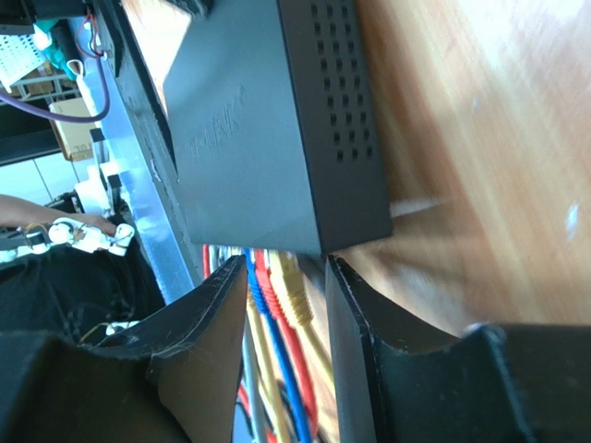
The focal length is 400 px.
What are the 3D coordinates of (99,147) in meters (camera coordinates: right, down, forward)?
(-0.448, -0.170, 0.892)

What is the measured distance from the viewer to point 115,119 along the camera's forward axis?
63.0 centimetres

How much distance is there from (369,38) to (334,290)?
75mm

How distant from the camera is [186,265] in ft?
1.583

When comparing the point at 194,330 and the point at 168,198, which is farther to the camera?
the point at 168,198

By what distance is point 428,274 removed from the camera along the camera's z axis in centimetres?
13.1

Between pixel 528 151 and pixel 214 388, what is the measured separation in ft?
0.284

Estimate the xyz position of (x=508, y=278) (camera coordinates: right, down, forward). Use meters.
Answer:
(0.056, 0.015, 0.105)

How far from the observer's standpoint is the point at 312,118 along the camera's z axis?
108 mm

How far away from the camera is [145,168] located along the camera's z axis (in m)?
0.515

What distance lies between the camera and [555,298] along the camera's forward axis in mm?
96

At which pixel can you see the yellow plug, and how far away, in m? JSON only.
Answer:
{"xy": [295, 288], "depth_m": 0.164}

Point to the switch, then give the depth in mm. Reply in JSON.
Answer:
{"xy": [266, 129], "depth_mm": 124}

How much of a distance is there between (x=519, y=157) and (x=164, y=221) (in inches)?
19.22

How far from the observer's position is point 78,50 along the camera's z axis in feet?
2.548

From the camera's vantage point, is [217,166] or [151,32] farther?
[151,32]

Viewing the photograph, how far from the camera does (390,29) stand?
0.364 ft

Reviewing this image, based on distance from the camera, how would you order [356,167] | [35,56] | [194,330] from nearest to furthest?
[194,330], [356,167], [35,56]

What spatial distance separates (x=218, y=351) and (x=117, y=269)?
39.56 inches
